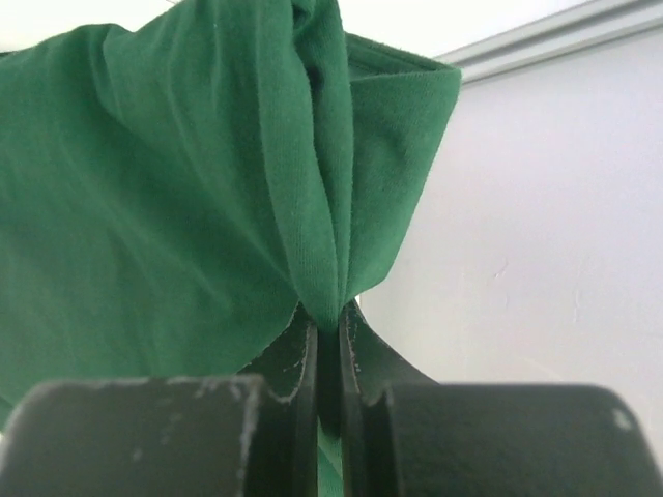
**Question:** At which pixel can you see the dark green t-shirt, and how far away, in meters?
**Answer:** (x=155, y=207), 0.165 metres

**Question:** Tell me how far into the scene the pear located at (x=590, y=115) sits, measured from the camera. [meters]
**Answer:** This photo doesn't show any pear.

**Question:** More than 0.8 metres between the camera and point (x=472, y=246)? (yes/no)
**Answer:** no

**Question:** What's the camera depth reading for point (x=175, y=136) in meters?
**Answer:** Its depth is about 0.156 metres.

